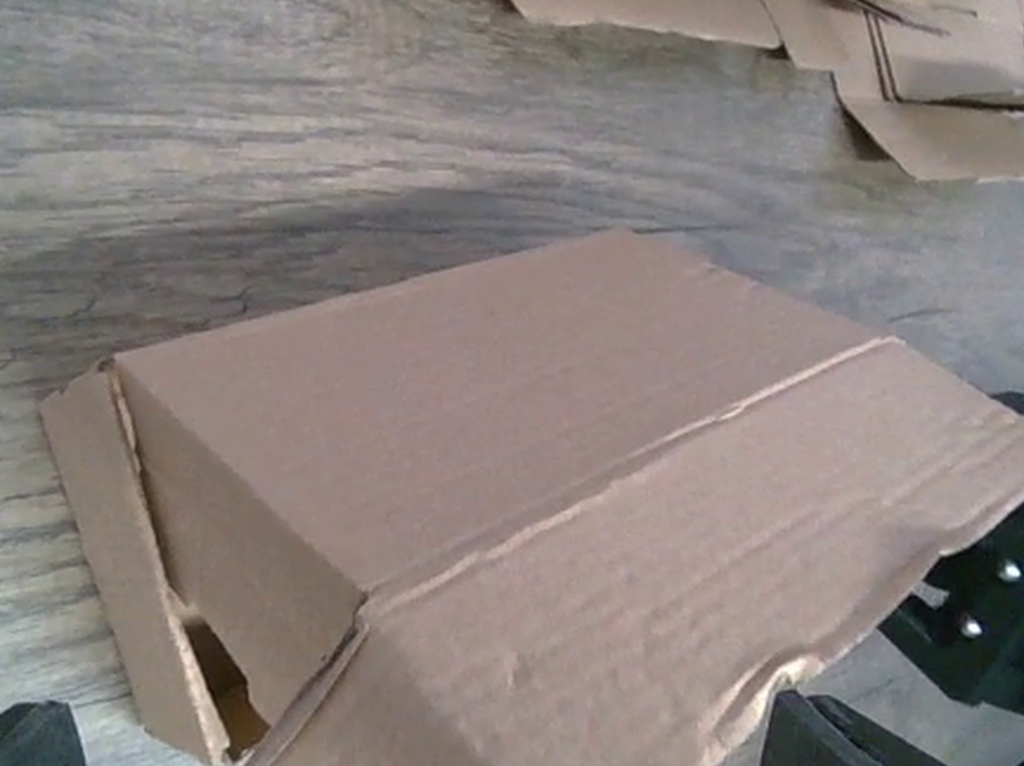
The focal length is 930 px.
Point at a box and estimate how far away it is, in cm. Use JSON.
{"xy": [507, 526], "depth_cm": 15.9}
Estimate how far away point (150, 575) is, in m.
0.206
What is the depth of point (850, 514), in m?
0.179
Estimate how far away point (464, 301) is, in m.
0.239
